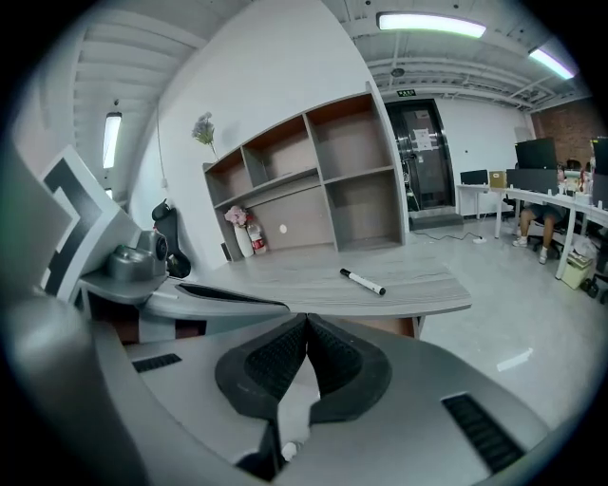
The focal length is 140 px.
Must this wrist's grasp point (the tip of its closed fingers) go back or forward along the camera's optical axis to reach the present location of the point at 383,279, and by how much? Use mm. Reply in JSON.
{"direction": "forward", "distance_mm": 213}

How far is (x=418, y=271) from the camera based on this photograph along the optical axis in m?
0.297

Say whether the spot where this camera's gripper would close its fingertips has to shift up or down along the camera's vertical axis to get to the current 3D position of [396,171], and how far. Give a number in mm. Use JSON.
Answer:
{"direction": "up", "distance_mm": 295}

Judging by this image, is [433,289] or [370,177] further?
[370,177]

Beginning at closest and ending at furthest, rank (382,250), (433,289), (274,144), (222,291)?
1. (222,291)
2. (433,289)
3. (382,250)
4. (274,144)

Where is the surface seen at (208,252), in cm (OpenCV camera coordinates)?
(-89.3, 7.5, 115.8)

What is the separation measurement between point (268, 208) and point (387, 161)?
60.1 centimetres

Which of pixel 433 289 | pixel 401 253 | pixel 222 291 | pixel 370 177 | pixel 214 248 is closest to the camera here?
pixel 222 291

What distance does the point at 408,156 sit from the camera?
232.5 cm

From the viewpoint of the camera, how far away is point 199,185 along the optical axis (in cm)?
92.6

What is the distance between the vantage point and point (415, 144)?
217.5 cm

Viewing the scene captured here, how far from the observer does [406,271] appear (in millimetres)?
315

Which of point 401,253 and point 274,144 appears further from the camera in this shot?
point 274,144

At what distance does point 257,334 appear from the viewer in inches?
2.66

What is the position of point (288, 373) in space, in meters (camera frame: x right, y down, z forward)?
(-0.011, 0.082, 0.072)

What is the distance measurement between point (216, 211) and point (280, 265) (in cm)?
50.8

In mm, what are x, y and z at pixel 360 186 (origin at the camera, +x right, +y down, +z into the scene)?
(227, -245, 556)

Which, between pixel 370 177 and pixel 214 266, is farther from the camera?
pixel 214 266

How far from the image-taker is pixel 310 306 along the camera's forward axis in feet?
0.997

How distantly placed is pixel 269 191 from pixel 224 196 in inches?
12.16

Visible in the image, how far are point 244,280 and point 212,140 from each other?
2.638 feet

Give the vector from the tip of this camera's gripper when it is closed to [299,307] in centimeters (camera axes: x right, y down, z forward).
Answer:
(-0.8, 8.8, 20.2)

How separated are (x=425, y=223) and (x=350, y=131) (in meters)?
2.711

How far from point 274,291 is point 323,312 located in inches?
6.91

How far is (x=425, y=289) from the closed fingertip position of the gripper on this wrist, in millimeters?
286

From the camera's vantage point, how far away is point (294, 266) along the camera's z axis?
53.3cm

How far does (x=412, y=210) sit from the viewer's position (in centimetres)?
245.9
